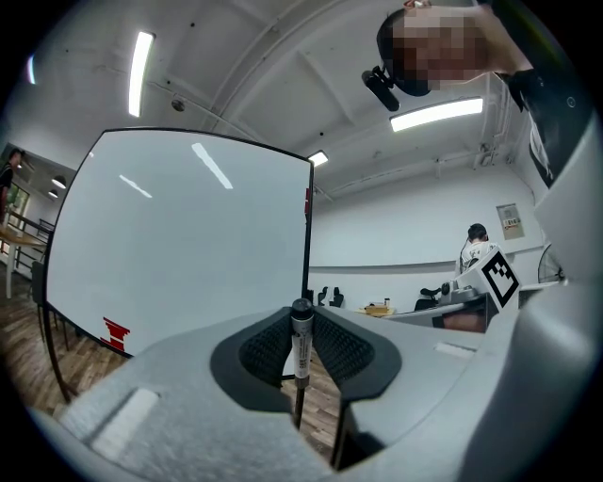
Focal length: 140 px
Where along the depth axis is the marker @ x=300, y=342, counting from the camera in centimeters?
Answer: 10 centimeters, roughly.
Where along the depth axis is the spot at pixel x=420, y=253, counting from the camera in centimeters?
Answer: 195 centimeters, roughly.
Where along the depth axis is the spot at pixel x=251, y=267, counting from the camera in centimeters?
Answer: 43 centimeters, roughly.
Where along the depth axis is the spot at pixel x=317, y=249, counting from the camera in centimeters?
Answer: 345 centimeters, roughly.
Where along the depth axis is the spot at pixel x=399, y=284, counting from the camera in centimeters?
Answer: 208 centimeters, roughly.
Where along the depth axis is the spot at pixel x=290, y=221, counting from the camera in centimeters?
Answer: 52 centimeters, roughly.
